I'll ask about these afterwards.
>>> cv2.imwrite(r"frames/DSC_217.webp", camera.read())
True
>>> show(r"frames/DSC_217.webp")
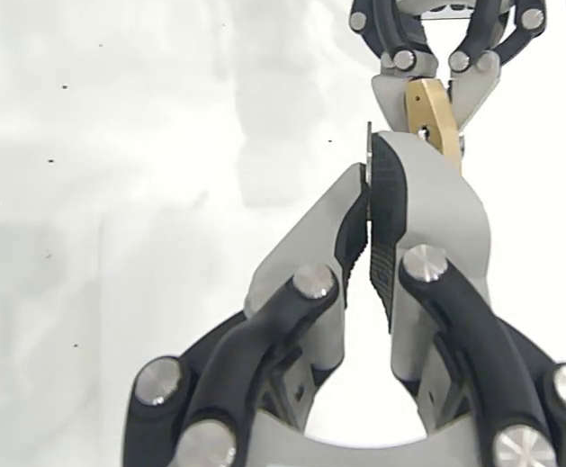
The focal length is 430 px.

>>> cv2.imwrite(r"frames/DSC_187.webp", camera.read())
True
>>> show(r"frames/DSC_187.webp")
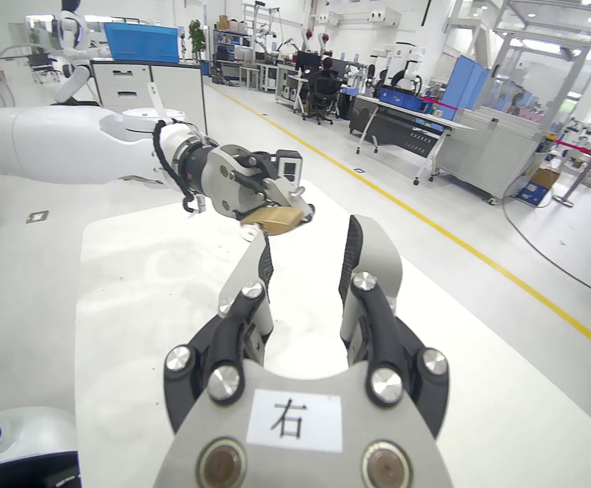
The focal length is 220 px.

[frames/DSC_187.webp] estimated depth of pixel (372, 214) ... 83.1 inches
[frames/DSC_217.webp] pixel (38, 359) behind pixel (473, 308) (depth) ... 7.2 inches
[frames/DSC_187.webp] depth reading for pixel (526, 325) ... 50.3 inches
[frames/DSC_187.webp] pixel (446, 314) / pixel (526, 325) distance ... 59.3 inches
